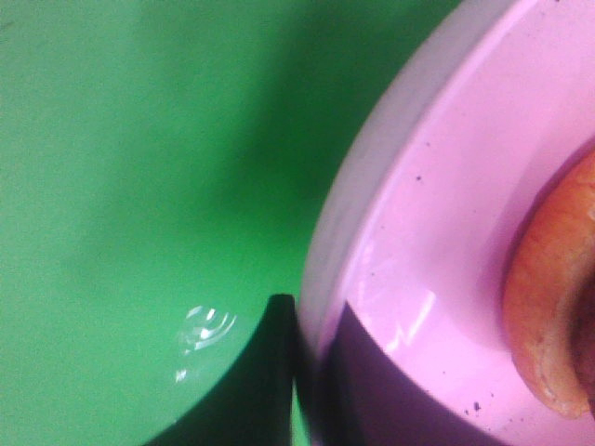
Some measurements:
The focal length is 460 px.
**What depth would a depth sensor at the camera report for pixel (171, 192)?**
17.1cm

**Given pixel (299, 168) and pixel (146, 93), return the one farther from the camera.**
Pixel (299, 168)

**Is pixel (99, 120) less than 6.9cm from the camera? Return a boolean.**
False

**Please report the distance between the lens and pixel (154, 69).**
15.2cm

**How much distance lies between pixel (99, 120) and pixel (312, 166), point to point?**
7.8cm

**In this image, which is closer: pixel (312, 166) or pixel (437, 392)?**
Pixel (437, 392)

